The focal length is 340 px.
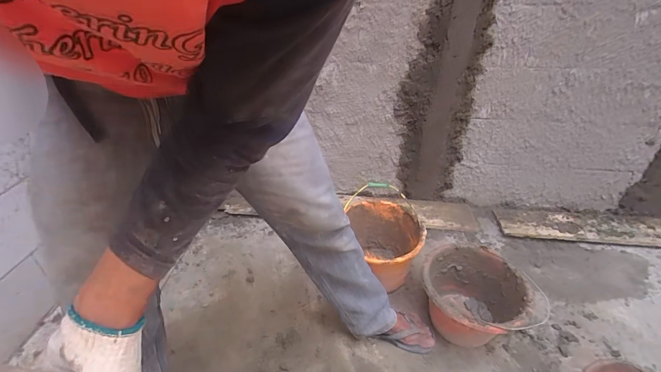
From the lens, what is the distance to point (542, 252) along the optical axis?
1254 millimetres

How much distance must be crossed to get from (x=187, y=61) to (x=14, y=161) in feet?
3.285

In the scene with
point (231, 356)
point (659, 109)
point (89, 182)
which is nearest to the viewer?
point (89, 182)

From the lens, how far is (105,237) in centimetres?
55.4

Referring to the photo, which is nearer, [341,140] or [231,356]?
[231,356]

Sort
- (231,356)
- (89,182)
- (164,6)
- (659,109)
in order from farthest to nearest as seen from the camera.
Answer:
1. (659,109)
2. (231,356)
3. (89,182)
4. (164,6)

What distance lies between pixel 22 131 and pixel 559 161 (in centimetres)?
178.1

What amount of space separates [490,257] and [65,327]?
1.001 metres

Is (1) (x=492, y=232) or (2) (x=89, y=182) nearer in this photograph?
(2) (x=89, y=182)

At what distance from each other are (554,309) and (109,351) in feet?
3.953

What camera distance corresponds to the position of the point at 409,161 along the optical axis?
1.405m

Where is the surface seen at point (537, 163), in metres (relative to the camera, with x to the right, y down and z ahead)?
(0.808, -0.087, 1.323)

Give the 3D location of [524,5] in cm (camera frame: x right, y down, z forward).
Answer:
(58.3, -54.2, 101.9)

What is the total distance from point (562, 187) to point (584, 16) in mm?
652

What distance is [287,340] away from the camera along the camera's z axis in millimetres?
1000

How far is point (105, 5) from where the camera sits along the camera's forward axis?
0.217 meters

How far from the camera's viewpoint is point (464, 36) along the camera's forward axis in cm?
109.1

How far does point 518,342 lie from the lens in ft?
3.232

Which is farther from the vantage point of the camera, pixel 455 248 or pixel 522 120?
pixel 522 120

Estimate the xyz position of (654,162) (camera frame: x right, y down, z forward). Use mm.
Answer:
(1180, -84, 1236)

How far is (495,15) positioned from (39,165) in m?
1.202

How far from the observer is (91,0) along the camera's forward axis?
214 mm

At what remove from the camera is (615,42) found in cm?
103.0
